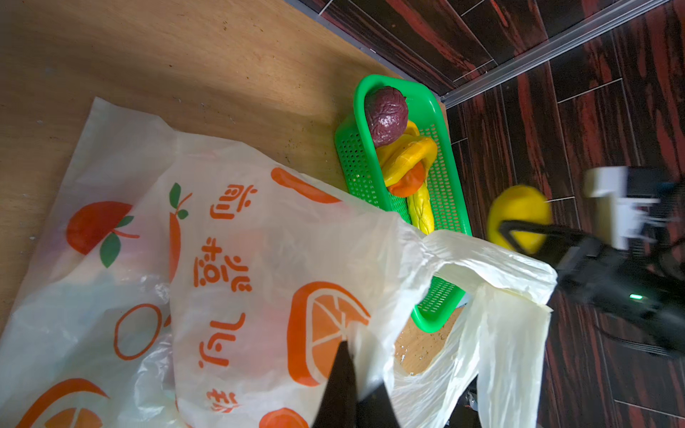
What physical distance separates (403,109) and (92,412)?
1.314 ft

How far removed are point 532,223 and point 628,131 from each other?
1.555 feet

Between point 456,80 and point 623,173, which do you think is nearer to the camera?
point 623,173

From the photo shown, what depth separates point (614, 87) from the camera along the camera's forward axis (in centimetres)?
53.4

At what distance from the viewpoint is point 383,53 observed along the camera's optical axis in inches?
21.92

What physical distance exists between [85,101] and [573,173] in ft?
2.798

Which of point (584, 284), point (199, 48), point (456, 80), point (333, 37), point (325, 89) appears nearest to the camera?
point (584, 284)

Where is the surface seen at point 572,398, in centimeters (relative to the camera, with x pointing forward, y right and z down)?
(60.4, 55.2, 42.6)

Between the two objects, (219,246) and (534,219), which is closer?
(219,246)

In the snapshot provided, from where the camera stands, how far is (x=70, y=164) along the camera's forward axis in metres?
0.197

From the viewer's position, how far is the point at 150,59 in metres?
0.245

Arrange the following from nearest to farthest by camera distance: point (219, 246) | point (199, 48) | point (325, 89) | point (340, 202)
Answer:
point (340, 202) < point (219, 246) < point (199, 48) < point (325, 89)

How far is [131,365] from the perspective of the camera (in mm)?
180

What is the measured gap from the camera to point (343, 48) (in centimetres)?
45.4

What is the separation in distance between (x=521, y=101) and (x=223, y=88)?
73.1 cm

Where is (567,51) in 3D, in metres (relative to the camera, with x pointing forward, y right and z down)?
(0.588, 0.522, -0.383)

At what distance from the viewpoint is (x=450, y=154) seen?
496 mm

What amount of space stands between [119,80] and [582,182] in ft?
2.763

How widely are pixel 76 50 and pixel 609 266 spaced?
0.529m

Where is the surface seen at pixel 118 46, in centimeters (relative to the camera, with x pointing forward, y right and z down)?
(22.9, -22.4, -15.3)

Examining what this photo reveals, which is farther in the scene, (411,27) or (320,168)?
(411,27)

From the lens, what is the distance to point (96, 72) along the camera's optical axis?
0.709 ft

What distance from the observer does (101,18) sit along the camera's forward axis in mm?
223
